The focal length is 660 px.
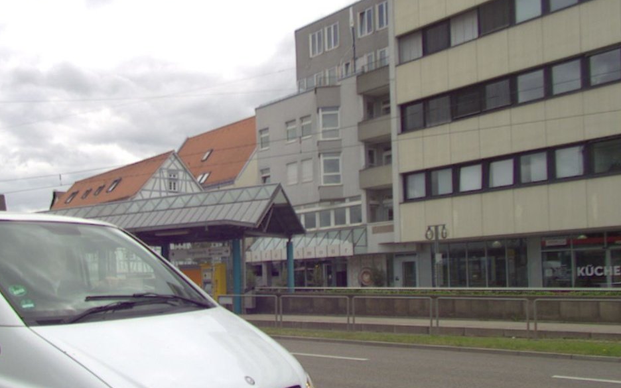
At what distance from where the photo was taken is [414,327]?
66.2 ft

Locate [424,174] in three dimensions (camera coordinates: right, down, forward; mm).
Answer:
(6020, -960, 38483)

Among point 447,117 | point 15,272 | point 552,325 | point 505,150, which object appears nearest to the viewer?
point 15,272

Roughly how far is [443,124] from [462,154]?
2124 mm

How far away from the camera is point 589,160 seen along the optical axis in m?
32.7

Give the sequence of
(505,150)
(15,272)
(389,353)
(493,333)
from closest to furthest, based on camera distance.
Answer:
(15,272) < (389,353) < (493,333) < (505,150)

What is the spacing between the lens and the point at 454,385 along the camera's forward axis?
31.8 feet

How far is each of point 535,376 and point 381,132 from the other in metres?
30.8

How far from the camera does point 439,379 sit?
10188 mm

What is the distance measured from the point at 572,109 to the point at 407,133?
888 cm

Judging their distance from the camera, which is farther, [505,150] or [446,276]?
[446,276]

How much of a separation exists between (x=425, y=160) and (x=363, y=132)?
5357mm

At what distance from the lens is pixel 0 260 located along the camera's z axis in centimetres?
471

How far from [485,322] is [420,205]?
1611 cm

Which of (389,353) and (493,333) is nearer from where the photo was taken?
(389,353)

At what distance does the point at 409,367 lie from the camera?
11.7 meters

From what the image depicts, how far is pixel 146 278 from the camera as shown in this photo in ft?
14.8

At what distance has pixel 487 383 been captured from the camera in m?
9.92

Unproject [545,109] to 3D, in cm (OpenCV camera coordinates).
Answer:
(1050, -362, 3387)

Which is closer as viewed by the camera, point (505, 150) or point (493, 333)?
point (493, 333)

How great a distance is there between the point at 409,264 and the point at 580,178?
1112 cm

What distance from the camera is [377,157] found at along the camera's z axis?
43.4 meters

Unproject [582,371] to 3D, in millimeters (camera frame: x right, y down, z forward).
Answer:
(4417, 2917, 11915)
